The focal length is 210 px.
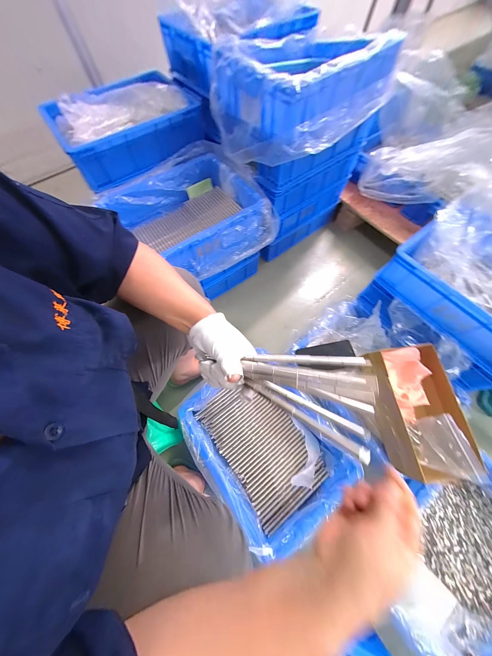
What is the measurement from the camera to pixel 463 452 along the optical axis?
15.73 inches

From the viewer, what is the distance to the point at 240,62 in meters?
0.457

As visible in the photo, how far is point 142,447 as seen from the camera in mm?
346

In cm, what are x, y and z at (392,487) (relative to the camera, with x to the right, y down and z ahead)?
(14.5, 15.8, 20.5)

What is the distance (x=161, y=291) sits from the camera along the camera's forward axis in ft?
0.946

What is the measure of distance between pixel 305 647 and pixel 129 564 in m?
0.213

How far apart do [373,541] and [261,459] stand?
1.468 ft

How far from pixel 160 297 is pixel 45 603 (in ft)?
0.876

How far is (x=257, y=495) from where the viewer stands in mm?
544

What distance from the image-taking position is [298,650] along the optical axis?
15.3cm

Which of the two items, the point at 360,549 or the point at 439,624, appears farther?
the point at 439,624

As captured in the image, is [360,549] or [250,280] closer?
[360,549]

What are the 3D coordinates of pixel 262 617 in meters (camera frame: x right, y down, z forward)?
(0.013, 0.237, 0.170)

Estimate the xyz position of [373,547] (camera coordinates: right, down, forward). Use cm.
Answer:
(10.6, 18.4, 17.3)

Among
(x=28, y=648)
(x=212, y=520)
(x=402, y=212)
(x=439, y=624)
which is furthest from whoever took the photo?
(x=402, y=212)

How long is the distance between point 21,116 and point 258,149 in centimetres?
72.1

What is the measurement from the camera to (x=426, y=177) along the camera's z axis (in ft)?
2.406

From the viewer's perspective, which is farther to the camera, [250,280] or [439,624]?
[250,280]

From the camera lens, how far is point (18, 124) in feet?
2.024

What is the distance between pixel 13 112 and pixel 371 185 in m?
1.194

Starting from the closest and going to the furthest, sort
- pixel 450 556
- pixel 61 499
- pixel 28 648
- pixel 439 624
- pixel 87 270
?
pixel 28 648 → pixel 61 499 → pixel 87 270 → pixel 439 624 → pixel 450 556

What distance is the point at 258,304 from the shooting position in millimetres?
834

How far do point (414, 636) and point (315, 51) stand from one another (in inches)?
54.88
